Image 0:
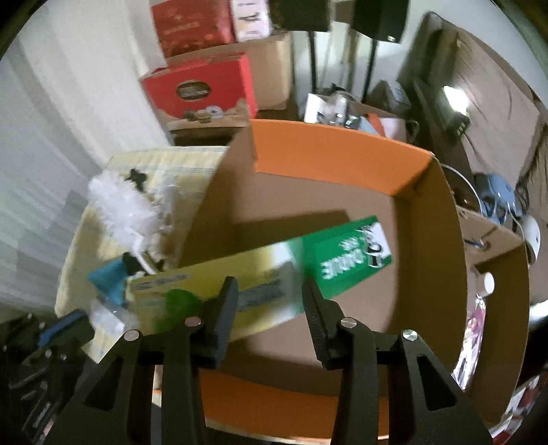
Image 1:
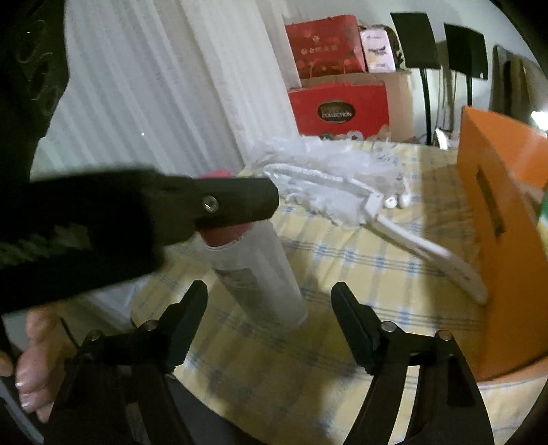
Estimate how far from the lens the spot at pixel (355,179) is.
~187 mm

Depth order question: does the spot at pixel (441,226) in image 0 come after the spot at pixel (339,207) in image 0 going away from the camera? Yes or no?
no

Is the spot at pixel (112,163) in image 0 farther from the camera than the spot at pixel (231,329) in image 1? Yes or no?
yes

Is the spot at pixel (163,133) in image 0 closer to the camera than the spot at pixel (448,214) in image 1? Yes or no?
no

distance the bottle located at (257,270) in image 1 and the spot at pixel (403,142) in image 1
~730 mm

